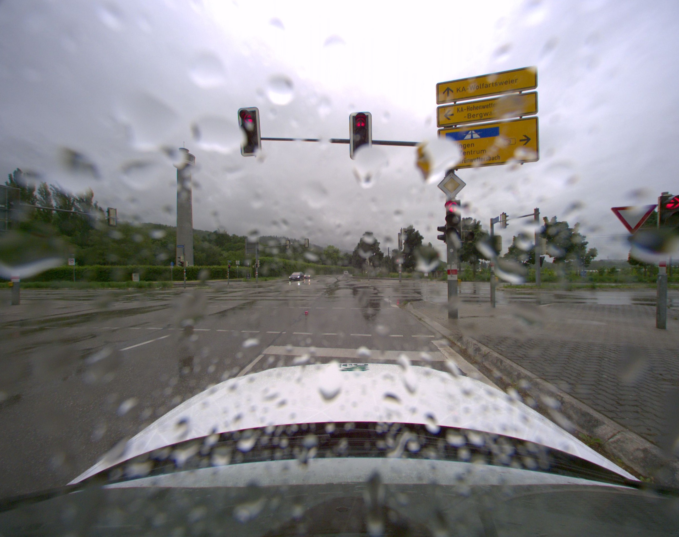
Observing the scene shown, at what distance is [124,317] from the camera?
28.7 ft

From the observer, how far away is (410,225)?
45.0 meters

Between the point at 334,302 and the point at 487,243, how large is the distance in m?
35.3

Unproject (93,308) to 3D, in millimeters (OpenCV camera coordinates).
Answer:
(-11529, 1866, 11661)

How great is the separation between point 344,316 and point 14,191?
18728 mm

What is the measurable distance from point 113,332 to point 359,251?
157 ft

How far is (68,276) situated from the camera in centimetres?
3966

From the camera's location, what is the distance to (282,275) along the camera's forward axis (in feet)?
176

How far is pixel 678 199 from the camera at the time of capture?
19.9ft

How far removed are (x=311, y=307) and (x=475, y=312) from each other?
6021 mm

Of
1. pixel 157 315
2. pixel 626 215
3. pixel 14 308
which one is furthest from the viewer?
pixel 14 308

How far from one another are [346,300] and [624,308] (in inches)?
396

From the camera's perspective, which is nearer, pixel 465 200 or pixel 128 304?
pixel 465 200

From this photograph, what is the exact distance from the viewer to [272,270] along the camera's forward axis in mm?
50119

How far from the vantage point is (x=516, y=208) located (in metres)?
7.25

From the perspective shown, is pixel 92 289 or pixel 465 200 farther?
pixel 92 289

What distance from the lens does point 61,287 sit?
89.0 feet

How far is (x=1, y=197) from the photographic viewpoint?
42.5 ft

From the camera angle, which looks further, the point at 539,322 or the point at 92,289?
the point at 92,289

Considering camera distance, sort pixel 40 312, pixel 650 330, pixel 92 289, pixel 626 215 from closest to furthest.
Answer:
pixel 650 330
pixel 626 215
pixel 40 312
pixel 92 289

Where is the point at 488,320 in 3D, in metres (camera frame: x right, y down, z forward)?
(4.06, 1.48, 7.13)

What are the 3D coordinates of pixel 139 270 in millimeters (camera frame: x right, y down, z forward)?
(-33874, 537, 42021)

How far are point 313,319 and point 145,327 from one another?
15.2ft
